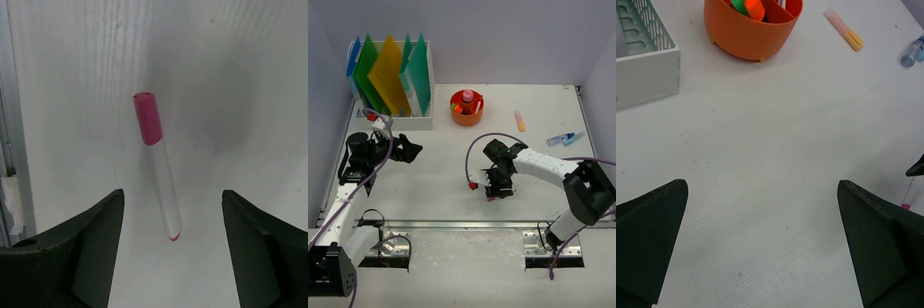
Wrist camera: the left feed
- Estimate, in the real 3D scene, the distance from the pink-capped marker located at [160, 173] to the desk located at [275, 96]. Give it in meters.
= 0.091
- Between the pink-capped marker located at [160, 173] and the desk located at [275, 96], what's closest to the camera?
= desk
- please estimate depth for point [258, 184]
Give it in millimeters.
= 177
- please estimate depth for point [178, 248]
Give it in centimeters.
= 22.4
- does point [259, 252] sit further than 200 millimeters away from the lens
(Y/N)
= N.
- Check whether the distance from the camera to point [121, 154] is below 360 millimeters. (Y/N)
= Y.
